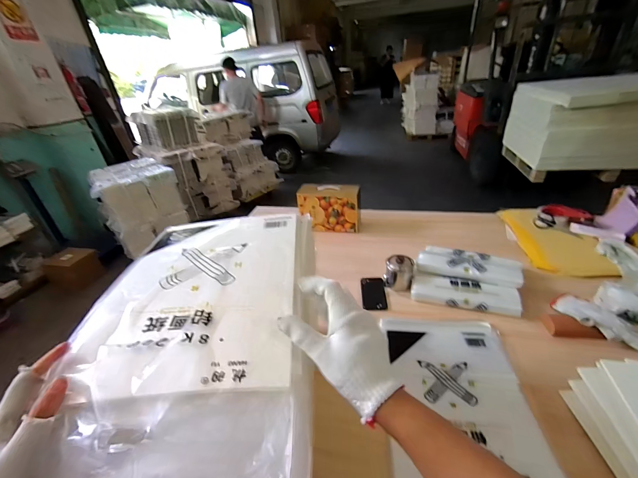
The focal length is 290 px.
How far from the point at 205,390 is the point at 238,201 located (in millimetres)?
2722

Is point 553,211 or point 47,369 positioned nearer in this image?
point 47,369

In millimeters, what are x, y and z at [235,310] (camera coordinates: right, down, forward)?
(-108, 92, 369)

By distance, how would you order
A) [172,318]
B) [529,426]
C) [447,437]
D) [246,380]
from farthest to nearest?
[529,426] > [172,318] > [246,380] > [447,437]

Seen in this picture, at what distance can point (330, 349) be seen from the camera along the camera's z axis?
29.7 cm

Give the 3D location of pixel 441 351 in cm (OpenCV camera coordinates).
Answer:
(30.7, 28.1, 71.8)

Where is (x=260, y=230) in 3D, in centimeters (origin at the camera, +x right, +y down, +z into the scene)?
(-11.0, -1.6, 53.9)

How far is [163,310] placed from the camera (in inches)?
14.65

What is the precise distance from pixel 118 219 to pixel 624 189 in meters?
2.68

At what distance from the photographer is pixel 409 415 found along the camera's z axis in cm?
26.9

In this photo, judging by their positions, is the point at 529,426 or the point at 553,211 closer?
the point at 529,426

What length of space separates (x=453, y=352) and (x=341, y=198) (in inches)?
26.65

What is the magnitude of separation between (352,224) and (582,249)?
0.81 m

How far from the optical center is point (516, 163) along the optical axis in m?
2.25

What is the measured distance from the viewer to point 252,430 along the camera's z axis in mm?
254

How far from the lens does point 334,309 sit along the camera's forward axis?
1.044ft

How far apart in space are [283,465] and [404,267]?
2.496 feet

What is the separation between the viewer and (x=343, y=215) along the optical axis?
3.960 ft

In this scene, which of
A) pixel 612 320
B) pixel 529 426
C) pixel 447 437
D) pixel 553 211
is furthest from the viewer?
pixel 553 211

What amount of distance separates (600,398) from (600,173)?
1.97 m

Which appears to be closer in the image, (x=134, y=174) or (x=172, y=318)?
(x=172, y=318)

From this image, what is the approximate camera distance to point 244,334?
1.112 ft

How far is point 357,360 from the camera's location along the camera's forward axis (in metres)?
0.29
